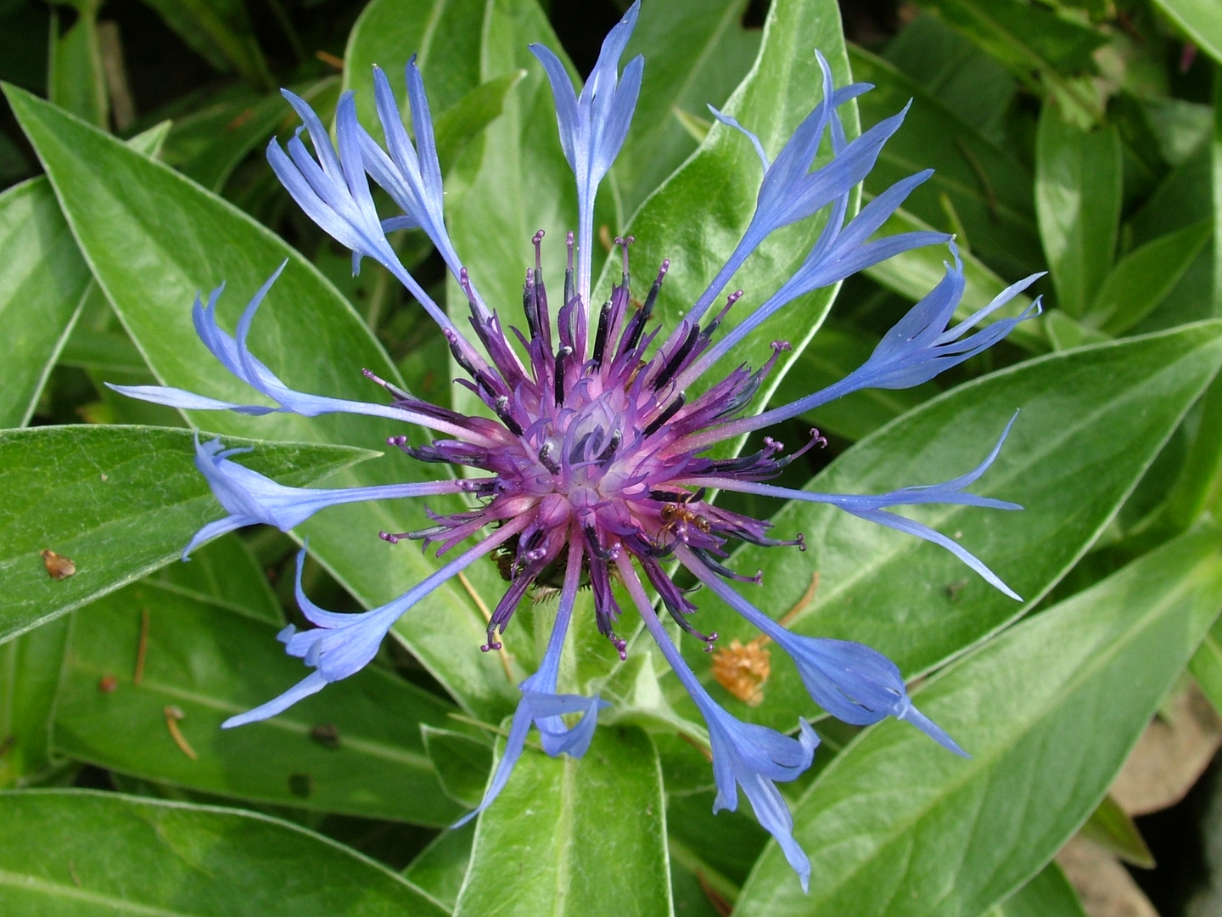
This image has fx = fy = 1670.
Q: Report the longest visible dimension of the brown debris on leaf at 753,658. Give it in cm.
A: 1.3
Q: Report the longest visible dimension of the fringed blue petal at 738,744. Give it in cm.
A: 2.4
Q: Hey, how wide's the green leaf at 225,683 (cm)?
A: 1.7
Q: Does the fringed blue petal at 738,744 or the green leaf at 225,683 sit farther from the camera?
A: green leaf
